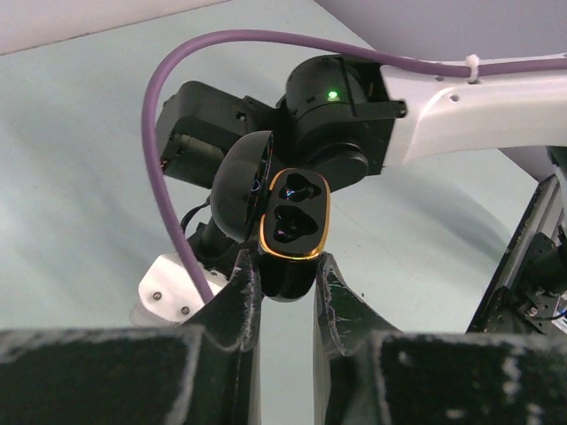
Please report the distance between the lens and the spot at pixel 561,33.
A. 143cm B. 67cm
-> B.
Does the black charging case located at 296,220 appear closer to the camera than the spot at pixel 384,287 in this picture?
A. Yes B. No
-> A.
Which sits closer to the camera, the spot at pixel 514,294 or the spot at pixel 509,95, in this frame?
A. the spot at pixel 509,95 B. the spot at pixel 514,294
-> A.
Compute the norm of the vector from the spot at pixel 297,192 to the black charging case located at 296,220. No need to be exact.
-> 1cm.
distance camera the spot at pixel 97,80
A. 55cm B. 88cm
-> A.
